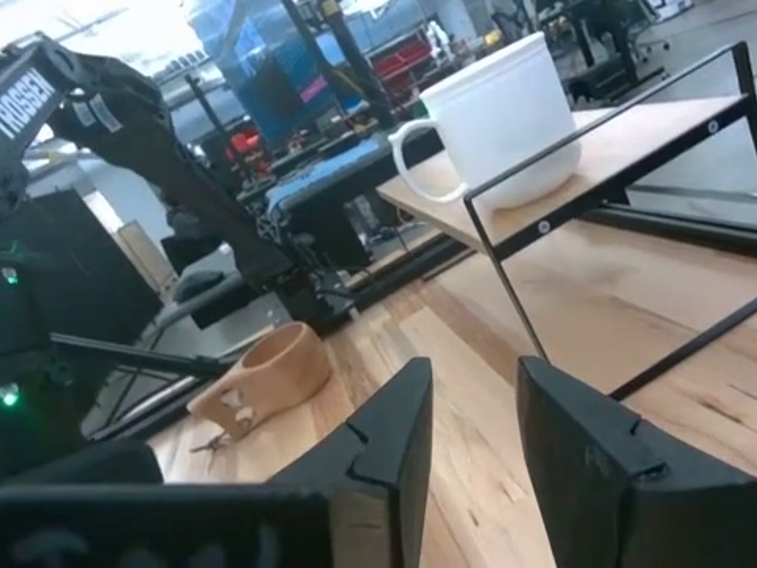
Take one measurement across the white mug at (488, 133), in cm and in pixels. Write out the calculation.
Physical size ≈ 6.4 cm
Opposite edges: (454, 74), (508, 167)
Size in pixels = √((508 - 454)² + (167 - 74)²) = 108 px
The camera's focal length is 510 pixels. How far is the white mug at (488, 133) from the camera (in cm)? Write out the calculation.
Distance = focal length · physical size / size in pixels = 510 · 6.4 / 108 = 30.2 cm
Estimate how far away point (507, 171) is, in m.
0.303
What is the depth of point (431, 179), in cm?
55.7
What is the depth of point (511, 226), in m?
0.320
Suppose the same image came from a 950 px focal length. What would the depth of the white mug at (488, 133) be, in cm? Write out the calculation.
Distance = focal length · physical size / size in pixels = 950 · 6.4 / 108 = 56.3 cm
